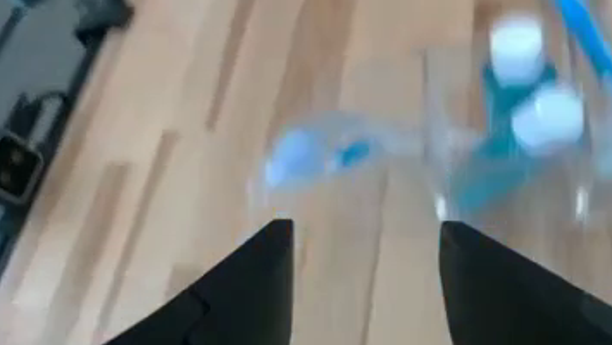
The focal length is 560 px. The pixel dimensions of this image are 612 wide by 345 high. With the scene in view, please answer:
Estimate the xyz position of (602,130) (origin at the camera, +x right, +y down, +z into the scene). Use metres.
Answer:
(0.168, -0.024, 0.312)

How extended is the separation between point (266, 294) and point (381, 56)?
1.087ft

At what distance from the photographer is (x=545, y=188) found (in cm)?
30.6

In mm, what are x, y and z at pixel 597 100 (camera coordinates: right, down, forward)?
(170, -42, 320)

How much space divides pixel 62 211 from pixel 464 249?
387 millimetres

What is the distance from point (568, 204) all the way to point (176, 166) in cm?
25.6

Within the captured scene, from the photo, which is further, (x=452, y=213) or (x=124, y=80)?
(x=124, y=80)

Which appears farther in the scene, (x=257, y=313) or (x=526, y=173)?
(x=526, y=173)

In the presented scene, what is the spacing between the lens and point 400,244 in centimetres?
32.0

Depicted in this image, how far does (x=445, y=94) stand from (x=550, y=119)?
0.129m

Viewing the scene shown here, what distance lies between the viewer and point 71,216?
41.2 cm

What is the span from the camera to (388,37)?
395 mm

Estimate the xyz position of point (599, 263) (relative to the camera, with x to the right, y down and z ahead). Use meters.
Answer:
(0.147, 0.045, 0.280)

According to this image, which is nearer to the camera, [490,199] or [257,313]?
[257,313]

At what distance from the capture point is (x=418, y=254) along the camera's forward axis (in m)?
0.313

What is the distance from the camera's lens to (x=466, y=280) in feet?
0.290

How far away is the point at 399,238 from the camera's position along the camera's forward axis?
0.322 m

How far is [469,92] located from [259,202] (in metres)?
0.152

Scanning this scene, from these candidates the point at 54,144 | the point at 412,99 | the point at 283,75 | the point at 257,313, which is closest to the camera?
the point at 257,313

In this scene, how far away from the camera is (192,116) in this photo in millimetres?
420

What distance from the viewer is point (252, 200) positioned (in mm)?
367

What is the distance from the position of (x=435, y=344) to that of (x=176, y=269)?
6.57 inches

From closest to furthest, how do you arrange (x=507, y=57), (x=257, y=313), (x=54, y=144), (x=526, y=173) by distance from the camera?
(x=257, y=313) < (x=507, y=57) < (x=526, y=173) < (x=54, y=144)
